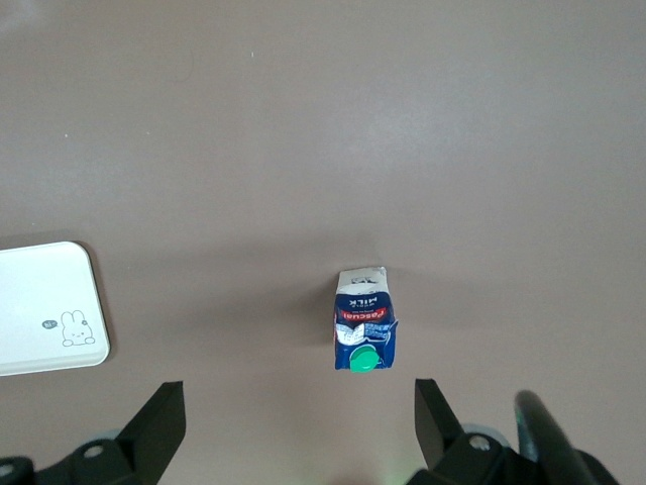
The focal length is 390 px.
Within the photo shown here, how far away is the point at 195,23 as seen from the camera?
1.873 feet

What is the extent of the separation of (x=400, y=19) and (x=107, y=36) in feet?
1.43

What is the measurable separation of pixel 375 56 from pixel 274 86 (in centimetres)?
15.6

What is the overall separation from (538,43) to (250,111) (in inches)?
16.81

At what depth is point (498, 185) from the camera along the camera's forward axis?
1.937 feet

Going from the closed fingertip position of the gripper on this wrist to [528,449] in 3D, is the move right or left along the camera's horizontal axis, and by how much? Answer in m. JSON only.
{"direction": "right", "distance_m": 0.069}

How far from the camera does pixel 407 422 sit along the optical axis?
0.67 metres

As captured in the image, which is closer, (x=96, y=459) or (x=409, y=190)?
(x=96, y=459)

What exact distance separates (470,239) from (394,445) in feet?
1.25

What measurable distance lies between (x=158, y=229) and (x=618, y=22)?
0.74m

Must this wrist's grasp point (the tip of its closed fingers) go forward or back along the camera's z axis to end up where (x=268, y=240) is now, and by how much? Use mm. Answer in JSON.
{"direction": "forward", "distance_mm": 462}

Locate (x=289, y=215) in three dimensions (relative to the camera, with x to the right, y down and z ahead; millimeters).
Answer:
(-57, -45, 616)

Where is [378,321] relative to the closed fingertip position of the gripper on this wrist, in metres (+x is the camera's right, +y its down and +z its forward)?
(0.066, 0.022, 0.249)

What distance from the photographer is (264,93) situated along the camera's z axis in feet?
1.92

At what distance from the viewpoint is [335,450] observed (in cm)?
68.8

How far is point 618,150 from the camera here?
57.2cm

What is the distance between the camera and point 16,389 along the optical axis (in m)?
0.70

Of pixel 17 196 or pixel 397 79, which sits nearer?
pixel 397 79

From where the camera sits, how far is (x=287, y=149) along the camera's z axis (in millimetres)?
597

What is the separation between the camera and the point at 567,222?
595 mm

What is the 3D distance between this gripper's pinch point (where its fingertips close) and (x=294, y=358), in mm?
515

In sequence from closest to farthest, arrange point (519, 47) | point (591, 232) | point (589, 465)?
point (589, 465) → point (519, 47) → point (591, 232)

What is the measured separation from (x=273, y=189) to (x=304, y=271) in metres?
0.14

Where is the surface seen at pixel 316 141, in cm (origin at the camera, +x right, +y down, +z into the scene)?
(-1.4, -15.5, 59.3)

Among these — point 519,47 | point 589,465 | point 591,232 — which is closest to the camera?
point 589,465

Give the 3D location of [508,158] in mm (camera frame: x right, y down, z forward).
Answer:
(274, -129, 583)

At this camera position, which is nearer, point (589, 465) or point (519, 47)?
point (589, 465)
